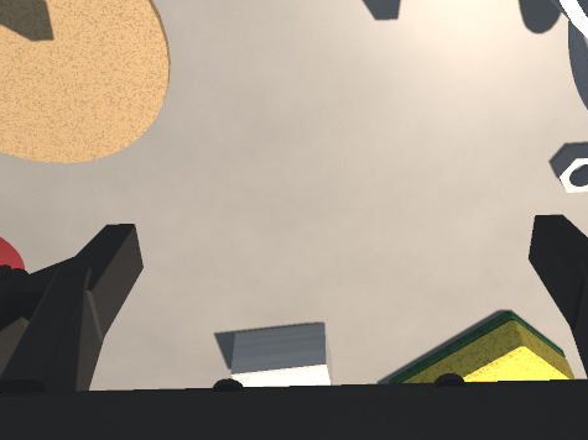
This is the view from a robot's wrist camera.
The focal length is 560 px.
The distance between the lens and the block at pixel (282, 356) is 31.3 centimeters.
Seen from the camera, of the sponge at pixel (494, 356) and the nut at pixel (584, 174) the further one is the sponge.
The image puts the surface at (437, 245) at a depth of 28.5 centimeters.
The coaster at pixel (24, 29) appears at a camera distance of 21.0 centimeters.
From the viewpoint of this photo, the surface at (8, 199) is 26.8 centimeters away.
